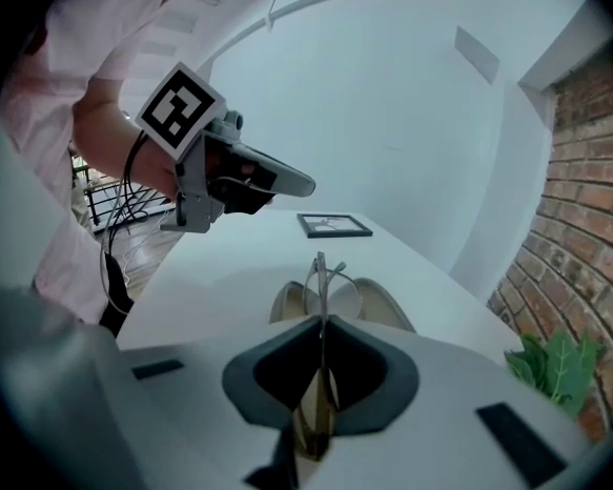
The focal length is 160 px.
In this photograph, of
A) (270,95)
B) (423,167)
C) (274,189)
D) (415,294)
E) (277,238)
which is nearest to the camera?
(274,189)

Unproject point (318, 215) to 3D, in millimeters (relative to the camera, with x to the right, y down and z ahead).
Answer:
(39, -102, 527)

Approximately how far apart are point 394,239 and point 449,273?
0.939 feet

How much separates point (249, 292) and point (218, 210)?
0.126 meters

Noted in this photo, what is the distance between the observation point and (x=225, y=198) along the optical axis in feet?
0.579

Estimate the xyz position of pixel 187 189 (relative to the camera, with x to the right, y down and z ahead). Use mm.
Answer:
(-122, -54, 138)

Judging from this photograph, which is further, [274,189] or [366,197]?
[366,197]

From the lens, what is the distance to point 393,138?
525 mm

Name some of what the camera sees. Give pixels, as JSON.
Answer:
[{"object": "glasses", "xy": [322, 278]}, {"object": "case", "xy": [382, 304]}]

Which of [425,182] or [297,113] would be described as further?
[297,113]

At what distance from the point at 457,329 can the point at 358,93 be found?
90.9 cm

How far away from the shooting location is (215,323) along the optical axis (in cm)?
17.9

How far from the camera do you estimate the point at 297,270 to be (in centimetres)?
28.5

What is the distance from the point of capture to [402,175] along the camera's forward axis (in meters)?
0.561

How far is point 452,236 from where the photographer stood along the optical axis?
483 mm

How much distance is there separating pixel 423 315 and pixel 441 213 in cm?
54.6

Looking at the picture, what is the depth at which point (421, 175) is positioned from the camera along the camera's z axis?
516mm

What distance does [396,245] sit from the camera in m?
0.407
